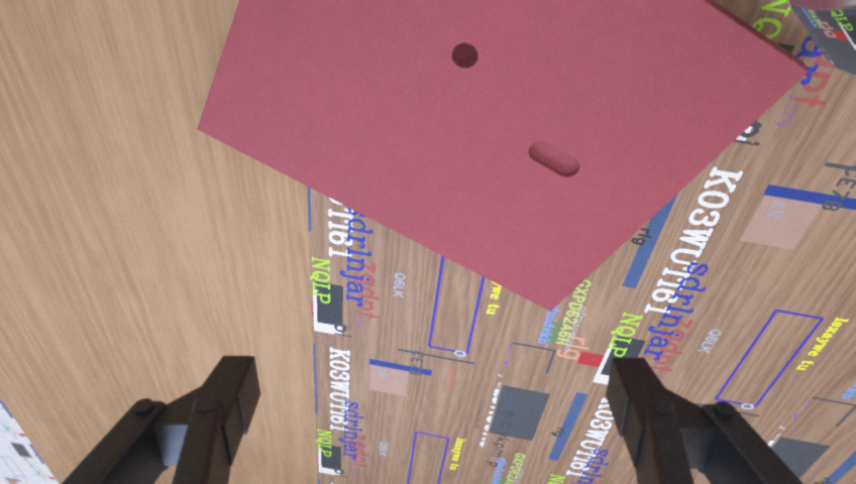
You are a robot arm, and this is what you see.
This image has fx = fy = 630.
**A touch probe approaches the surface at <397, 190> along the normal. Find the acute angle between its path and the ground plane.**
About 90°

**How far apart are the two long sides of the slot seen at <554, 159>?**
About 11 millimeters

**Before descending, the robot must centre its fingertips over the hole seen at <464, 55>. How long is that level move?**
About 39 millimeters

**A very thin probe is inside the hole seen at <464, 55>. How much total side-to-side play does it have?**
About 10 millimeters

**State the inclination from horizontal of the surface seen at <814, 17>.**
About 71°

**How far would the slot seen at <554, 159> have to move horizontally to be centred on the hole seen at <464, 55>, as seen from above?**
About 60 millimeters

